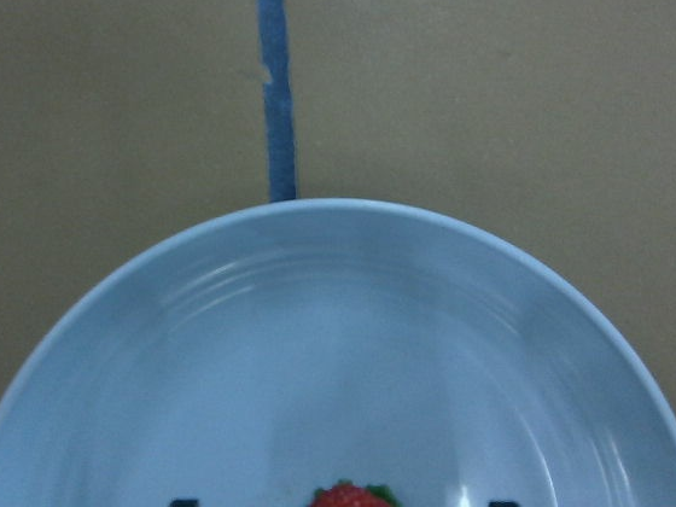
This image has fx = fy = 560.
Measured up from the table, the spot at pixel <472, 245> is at 0.023 m.
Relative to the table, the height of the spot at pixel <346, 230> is 0.019 m.
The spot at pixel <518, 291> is 0.018 m above the table.
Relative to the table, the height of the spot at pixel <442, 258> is 0.016 m.
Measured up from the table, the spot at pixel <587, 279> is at 0.000 m.
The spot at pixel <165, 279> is 0.017 m above the table.
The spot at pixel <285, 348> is 0.000 m above the table.
